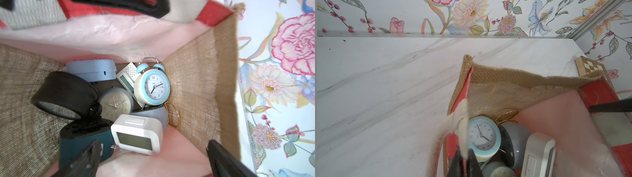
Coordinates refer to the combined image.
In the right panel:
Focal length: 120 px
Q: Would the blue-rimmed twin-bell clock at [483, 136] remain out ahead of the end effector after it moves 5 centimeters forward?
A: Yes
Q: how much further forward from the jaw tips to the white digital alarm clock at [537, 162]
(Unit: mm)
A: 46 millimeters from the fingertips.
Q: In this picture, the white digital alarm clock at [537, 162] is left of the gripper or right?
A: Pretty sure it's right.
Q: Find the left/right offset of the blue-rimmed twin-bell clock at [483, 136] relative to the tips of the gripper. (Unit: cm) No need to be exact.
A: It's 4 centimeters right.
